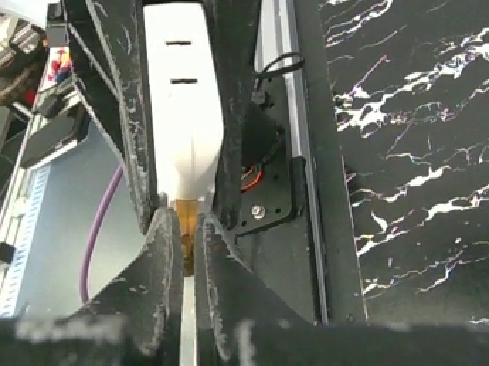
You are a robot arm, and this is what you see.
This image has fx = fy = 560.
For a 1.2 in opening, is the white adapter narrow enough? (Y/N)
Y

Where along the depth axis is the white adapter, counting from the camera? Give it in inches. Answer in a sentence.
The white adapter is at a depth of 5.3 in.

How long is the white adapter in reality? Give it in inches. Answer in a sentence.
The estimated length of the white adapter is 2.1 in.

